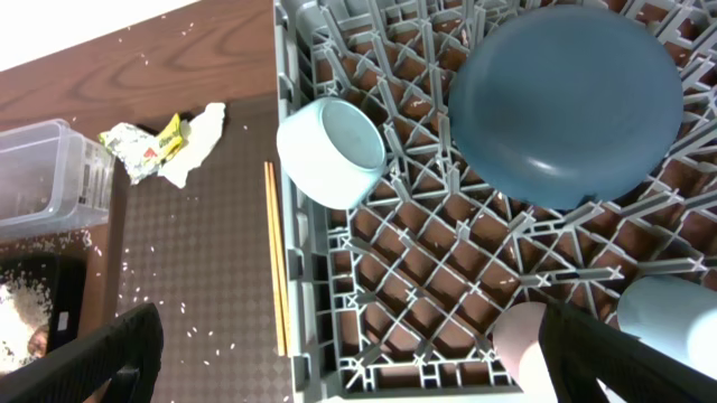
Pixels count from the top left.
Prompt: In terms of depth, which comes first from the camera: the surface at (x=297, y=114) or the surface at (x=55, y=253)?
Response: The surface at (x=297, y=114)

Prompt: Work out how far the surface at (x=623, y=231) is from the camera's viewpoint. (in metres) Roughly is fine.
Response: Around 0.35 metres

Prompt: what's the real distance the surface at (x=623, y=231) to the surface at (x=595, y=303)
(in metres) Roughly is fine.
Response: Around 0.08 metres

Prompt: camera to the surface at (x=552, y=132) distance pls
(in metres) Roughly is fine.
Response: Around 0.30 metres

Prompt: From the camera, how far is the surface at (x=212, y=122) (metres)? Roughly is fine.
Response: Around 0.50 metres

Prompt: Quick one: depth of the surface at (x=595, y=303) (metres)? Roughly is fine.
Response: Around 0.35 metres

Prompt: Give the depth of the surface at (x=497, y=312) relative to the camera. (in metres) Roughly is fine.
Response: Around 0.37 metres

